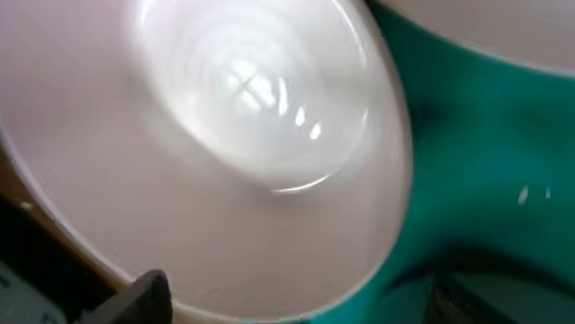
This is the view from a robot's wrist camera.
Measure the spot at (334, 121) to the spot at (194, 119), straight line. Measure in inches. Roughly 2.1 inches
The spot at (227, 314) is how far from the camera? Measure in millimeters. Roughly 133 millimeters
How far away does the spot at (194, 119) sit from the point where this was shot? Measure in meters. Roughly 0.153 meters
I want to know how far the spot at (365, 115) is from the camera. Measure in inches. Roughly 5.0 inches
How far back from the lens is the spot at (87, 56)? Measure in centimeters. Roughly 13.7 centimeters
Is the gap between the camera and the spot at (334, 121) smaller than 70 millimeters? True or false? False
